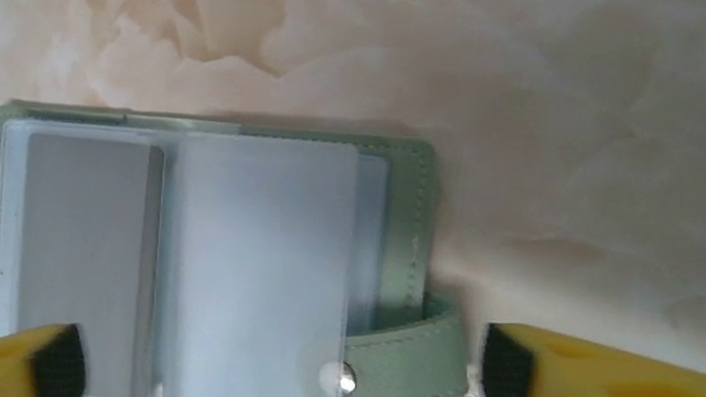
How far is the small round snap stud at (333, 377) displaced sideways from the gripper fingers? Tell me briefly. It comes to 14 millimeters right.
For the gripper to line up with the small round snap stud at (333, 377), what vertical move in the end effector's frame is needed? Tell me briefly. The small round snap stud at (333, 377) is 49 millimeters down.
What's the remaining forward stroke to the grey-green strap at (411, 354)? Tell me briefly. Roughly 32 millimeters ahead of the tips.
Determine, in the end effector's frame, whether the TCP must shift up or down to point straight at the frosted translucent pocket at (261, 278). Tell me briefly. It's down.
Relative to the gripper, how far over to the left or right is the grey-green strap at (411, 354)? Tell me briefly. 33 millimeters right or so.
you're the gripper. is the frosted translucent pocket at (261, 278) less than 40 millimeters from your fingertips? No.
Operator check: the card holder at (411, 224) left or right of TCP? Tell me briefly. Right, judging by the image.
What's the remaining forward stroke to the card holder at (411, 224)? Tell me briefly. The card holder at (411, 224) is 54 millimeters ahead.
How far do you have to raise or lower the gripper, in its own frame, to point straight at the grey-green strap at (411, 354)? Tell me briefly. You'd move 36 millimeters down.
